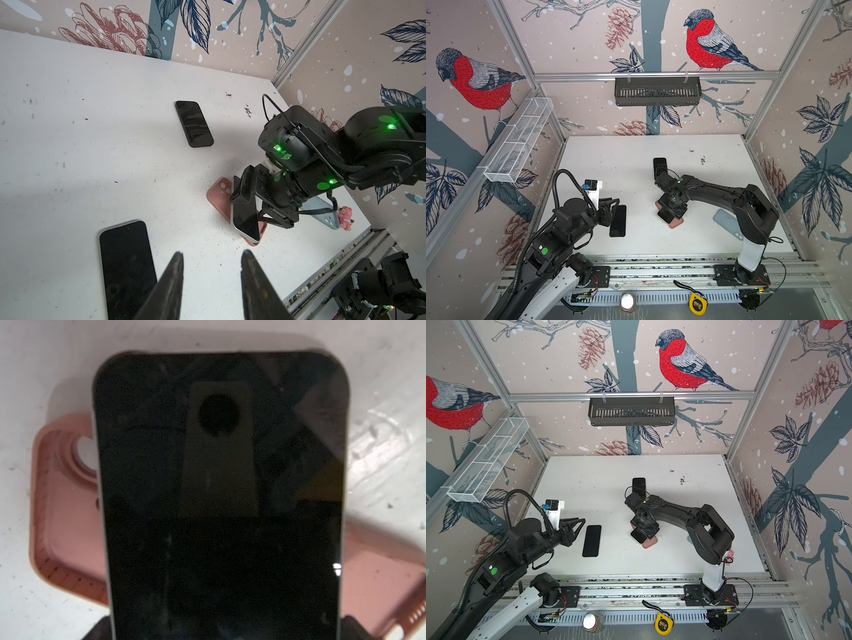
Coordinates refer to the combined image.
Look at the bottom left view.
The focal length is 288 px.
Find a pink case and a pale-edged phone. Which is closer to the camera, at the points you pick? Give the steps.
Pink case: at (68, 524), depth ≈ 11.9 cm
Pale-edged phone: at (219, 524), depth ≈ 8.2 cm
Depths: 8.2 < 11.9
Closer: pale-edged phone
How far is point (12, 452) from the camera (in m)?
0.110
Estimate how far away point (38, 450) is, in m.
0.098
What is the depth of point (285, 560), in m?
0.084
